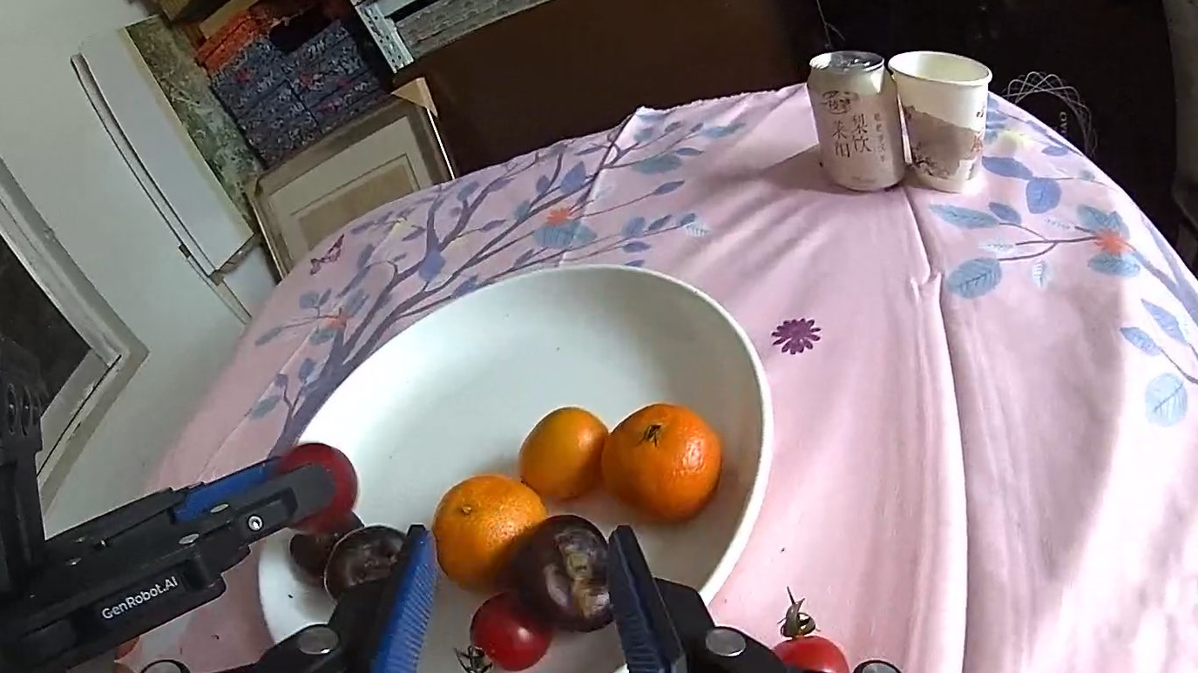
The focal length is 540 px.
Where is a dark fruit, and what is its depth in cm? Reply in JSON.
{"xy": [563, 556], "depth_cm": 16.9}
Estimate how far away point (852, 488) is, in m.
0.180
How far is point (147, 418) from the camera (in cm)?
113.0
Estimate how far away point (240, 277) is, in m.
1.408
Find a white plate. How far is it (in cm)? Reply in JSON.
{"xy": [442, 407], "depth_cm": 31.5}
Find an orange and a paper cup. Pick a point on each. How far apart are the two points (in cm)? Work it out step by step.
Orange: at (659, 462), depth ≈ 18.2 cm
Paper cup: at (945, 144), depth ≈ 23.1 cm
Offset across the image ≈ 29.0 cm
Depth offset = 23.1 − 18.2 = 4.9 cm
Straight-line distance = √(offset across the image² + depth offset²) = √(29.0² + 4.9²) = 29.4 cm
